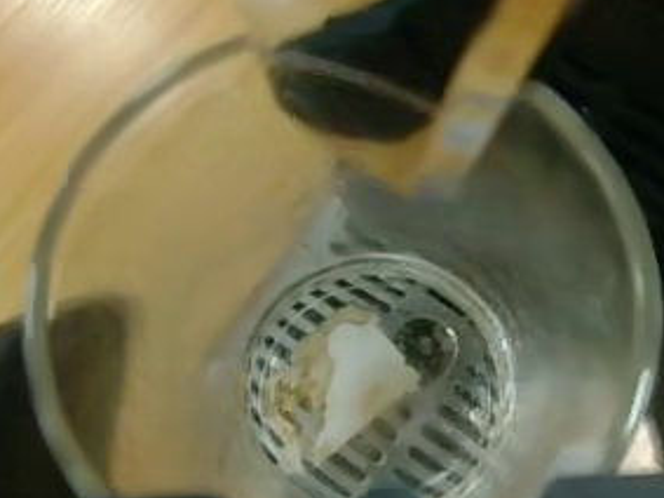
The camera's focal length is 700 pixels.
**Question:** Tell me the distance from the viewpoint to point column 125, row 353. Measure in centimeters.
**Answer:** 10.3 centimeters

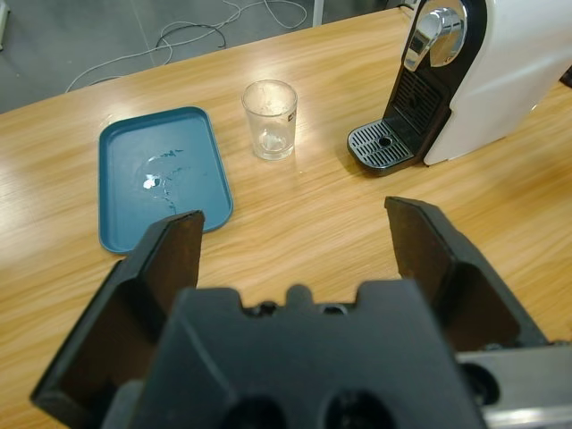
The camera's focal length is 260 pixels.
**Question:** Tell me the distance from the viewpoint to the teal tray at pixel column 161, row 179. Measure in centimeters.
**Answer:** 38.6 centimeters

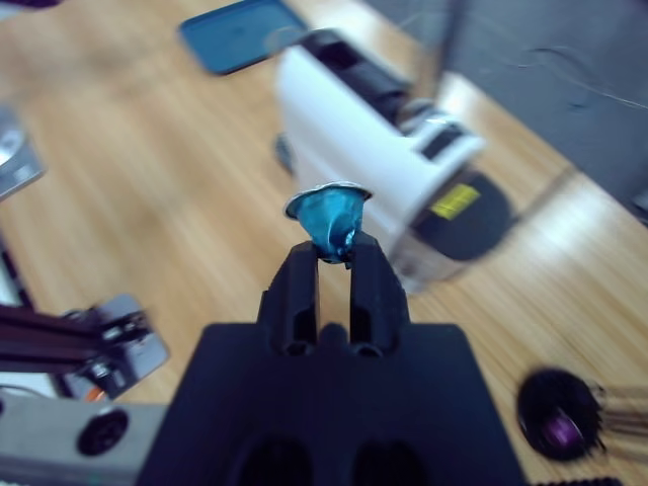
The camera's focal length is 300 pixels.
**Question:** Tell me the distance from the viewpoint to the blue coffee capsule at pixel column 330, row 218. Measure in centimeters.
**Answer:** 11.0 centimeters

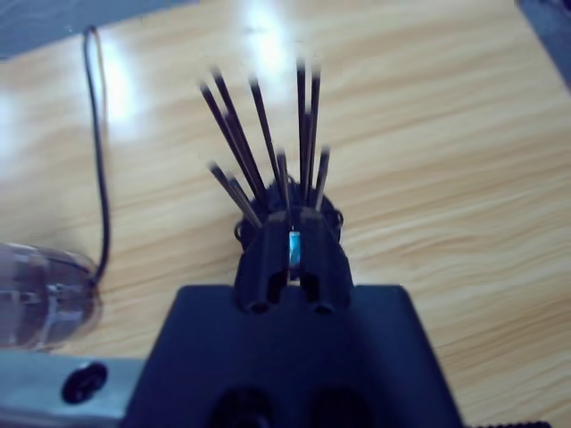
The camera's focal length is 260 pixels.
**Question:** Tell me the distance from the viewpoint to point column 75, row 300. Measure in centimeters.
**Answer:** 25.1 centimeters

